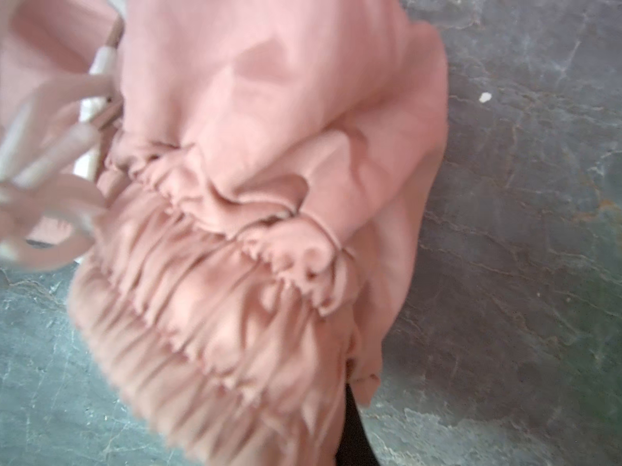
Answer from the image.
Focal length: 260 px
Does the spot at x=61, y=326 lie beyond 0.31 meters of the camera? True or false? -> False
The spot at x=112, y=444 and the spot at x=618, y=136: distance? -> Roughly 0.33 meters
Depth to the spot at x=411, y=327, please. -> Roughly 0.15 meters
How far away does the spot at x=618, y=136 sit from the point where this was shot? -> Roughly 0.16 meters
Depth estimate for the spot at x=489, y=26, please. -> Roughly 0.15 meters
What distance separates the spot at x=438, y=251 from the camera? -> Roughly 0.15 meters
